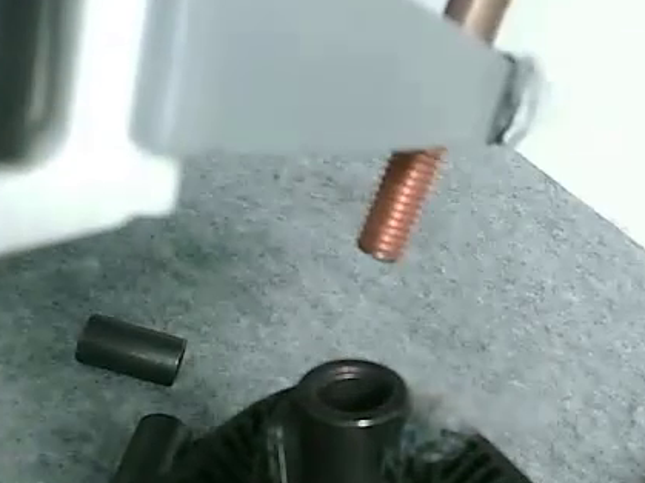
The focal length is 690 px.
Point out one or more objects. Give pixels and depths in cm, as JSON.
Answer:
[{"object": "loose sleeve", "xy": [130, 349], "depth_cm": 24.9}, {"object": "black sleeve", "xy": [345, 471], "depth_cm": 10.5}]

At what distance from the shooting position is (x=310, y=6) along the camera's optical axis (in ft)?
0.213

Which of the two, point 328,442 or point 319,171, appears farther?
point 319,171

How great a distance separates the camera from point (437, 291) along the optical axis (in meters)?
0.352

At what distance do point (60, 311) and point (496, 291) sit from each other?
21.6 centimetres

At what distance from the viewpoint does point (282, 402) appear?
0.384 ft

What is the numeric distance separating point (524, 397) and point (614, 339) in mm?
95

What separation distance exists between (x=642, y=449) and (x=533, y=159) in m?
0.268

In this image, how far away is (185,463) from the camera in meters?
0.100

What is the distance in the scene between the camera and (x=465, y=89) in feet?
0.321

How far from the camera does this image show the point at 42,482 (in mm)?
214

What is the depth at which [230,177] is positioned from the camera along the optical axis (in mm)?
373

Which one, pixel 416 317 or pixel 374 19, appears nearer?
pixel 374 19

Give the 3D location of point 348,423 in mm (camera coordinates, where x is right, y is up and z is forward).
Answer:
(4, -27, 102)

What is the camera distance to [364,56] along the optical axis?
0.246 feet

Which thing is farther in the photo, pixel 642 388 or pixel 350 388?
pixel 642 388

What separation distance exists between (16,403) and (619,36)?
418 mm

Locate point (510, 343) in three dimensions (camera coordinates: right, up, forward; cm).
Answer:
(9.3, -5.1, 33.6)
